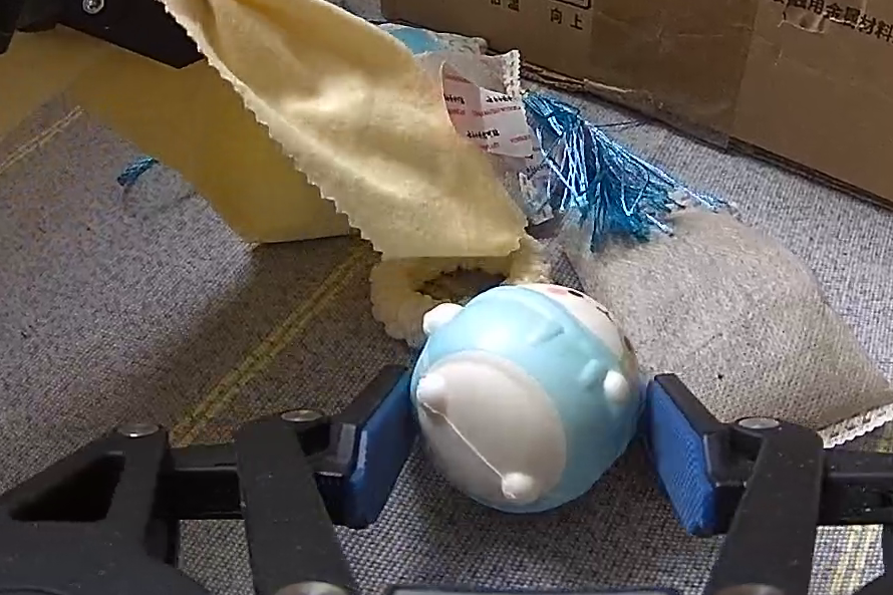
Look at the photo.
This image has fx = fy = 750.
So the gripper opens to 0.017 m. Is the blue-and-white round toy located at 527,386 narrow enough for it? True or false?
False.

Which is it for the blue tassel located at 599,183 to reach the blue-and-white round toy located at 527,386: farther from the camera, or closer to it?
Closer.

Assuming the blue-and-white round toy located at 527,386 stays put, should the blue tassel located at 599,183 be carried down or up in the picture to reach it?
Down.

